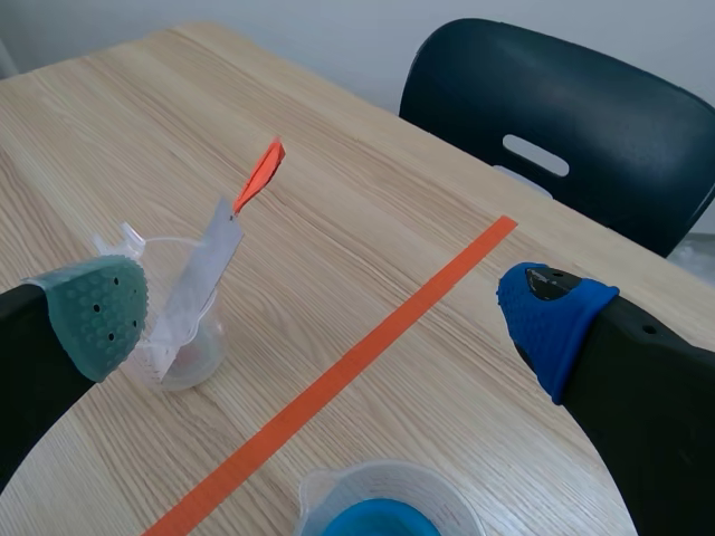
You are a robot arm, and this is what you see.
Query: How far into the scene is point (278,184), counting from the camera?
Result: Along the camera's viewing axis, point (278,184) is 496 mm out.
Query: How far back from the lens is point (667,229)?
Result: The image puts point (667,229) at a depth of 524 mm.
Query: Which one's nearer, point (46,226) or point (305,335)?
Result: Weighing point (46,226) against point (305,335) for camera distance, the nearer is point (305,335).
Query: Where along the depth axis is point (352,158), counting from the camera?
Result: From the lens, point (352,158) is about 531 mm away.
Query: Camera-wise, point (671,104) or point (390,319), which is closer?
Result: Of the two, point (671,104) and point (390,319), the one nearest the camera is point (390,319).
